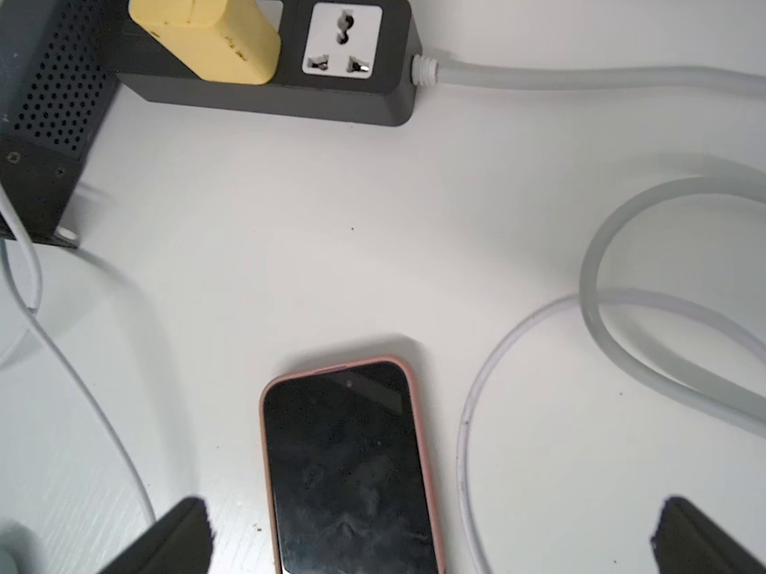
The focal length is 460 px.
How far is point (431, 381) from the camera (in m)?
0.217
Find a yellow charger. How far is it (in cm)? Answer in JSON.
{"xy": [212, 28], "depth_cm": 17.8}
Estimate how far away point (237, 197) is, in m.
0.243
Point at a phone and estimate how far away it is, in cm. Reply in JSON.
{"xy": [353, 508], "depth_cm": 20.4}
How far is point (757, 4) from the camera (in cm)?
22.3
